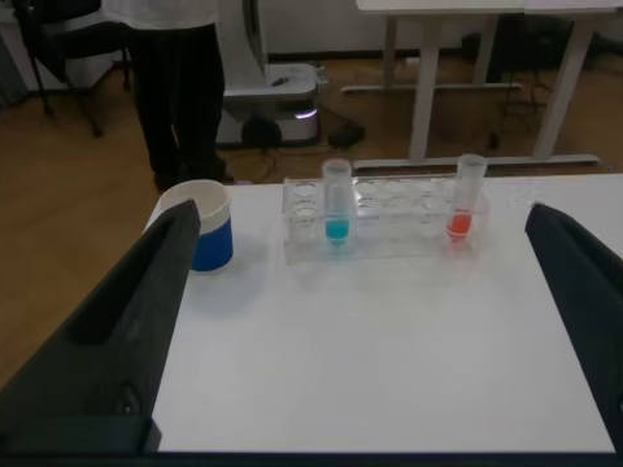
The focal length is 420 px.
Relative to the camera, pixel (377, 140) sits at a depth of 2.21 m.
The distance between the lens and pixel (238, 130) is 2.13 m.
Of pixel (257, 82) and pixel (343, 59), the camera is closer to pixel (257, 82).
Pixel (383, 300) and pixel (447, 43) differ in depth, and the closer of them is pixel (383, 300).
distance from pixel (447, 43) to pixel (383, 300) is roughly 3.35 m
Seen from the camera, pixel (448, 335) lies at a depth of 0.42 m.
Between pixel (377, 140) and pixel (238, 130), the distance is 0.72 m.
